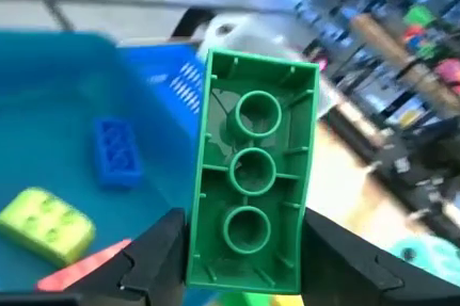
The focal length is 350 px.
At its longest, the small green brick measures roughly fifty-eight millimetres.
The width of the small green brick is thirty-eight millimetres.
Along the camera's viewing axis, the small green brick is two hundred thirty-two millimetres out.
